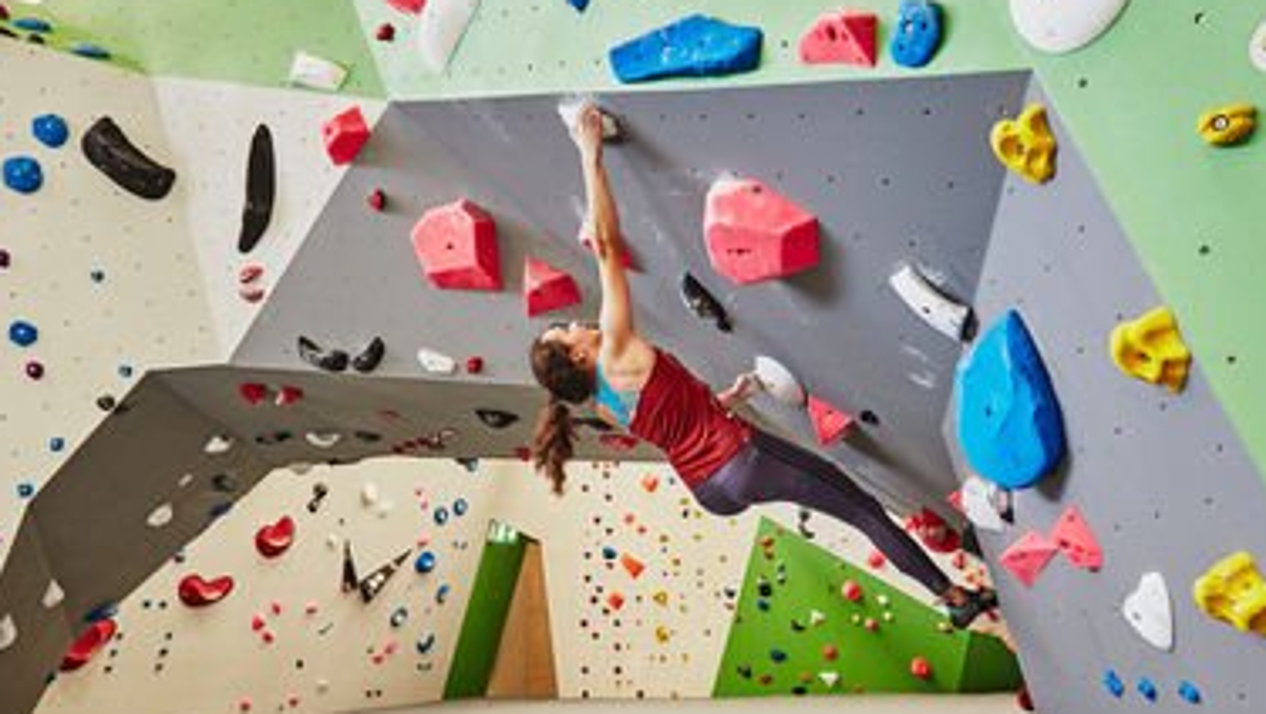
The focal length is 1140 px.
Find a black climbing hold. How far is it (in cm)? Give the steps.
Position in the image: (257, 190)
Edge pixels: (250, 250), (264, 126)
Apparent size = √((264 - 250)² + (250 - 126)²) = 125 px
Actual size ≈ 46.1 cm
Distance = focal length × actual size / apparent size = 1140 × 46.1 / 125 = 420.4 cm
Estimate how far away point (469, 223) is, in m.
3.752
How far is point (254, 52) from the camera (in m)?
4.051
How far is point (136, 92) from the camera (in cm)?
426.9
